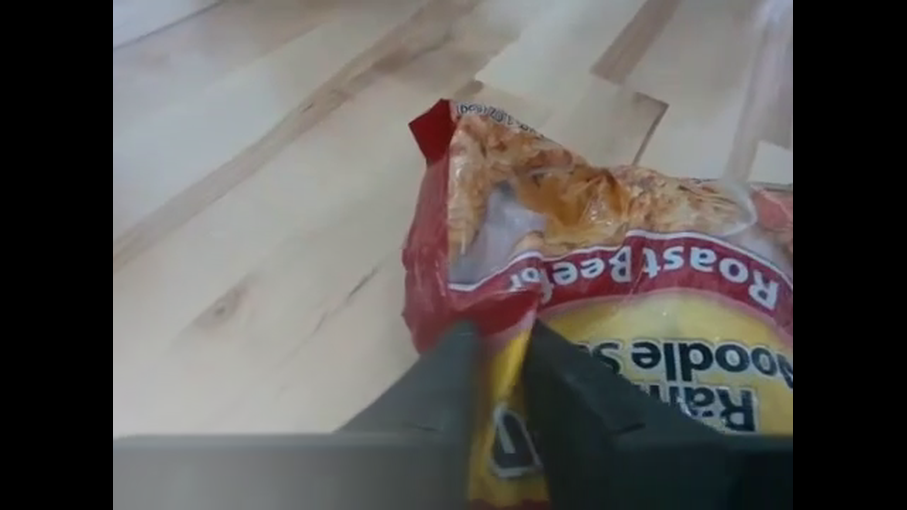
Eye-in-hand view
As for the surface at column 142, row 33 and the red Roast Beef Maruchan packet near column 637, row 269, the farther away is the surface at column 142, row 33.
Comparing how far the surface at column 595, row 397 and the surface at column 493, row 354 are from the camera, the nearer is the surface at column 595, row 397.
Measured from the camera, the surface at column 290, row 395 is 4.7 inches away.
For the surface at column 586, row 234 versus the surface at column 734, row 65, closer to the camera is the surface at column 586, row 234.
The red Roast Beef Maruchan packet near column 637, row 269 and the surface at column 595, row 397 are 1.6 inches apart.
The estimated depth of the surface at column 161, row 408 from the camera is 4.5 inches.
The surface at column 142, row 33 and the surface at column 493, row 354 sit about 9.4 inches from each other.
